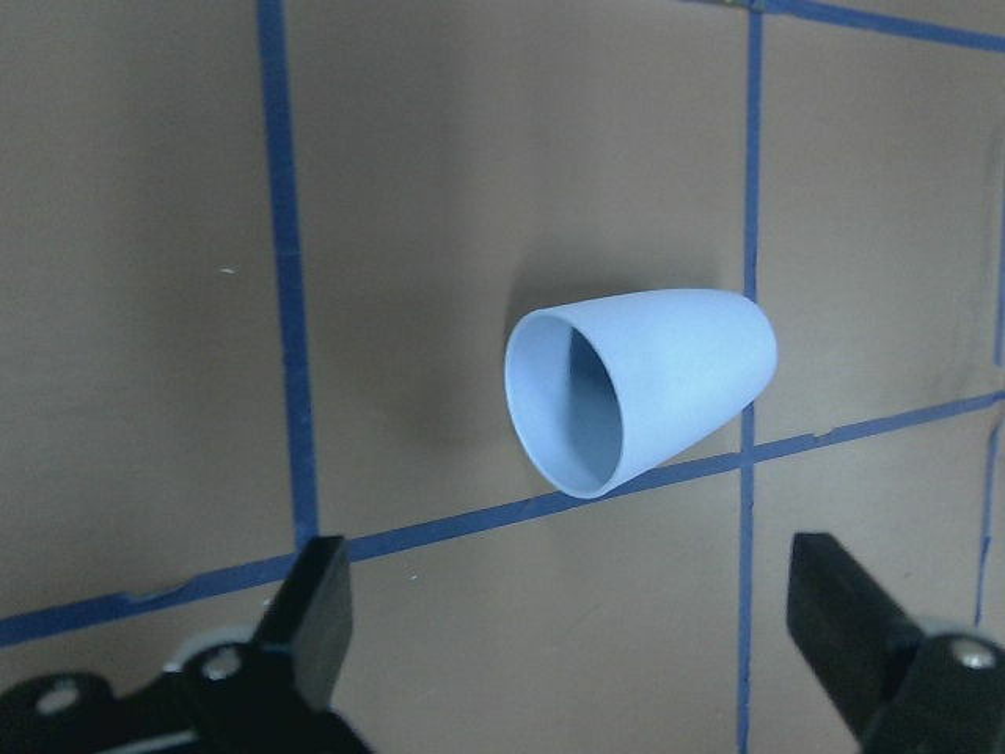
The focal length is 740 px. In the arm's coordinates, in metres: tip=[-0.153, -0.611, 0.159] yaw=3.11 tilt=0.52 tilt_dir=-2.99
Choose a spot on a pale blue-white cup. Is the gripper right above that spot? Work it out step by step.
Pale blue-white cup: at (619, 380)
Spot straight below the gripper: (360, 433)
Offset right in the picture ≈ 0.078 m
Offset up in the picture ≈ 0.023 m
Picture right, in the arm's axes = (cos(yaw), sin(yaw)) = (cos(3.11), sin(3.11)) = (-1.000, 0.032)
Picture up, in the arm's axes = (-sin(yaw), cos(yaw)) = (-0.032, -1.000)
Move = offset right × picture right + offset up × picture up = 0.078 × (-1.000, 0.032) + 0.023 × (-0.032, -1.000) = (-0.079, -0.021) m
Target = tip + move = (-0.153, -0.611) + (-0.079, -0.021) = (-0.232, -0.632) m
Length of the move = √((-0.079)² + (-0.021)²) = 0.082 m
Lined up (within 0.02 m)? 0.082 ≥ 0.02, so no
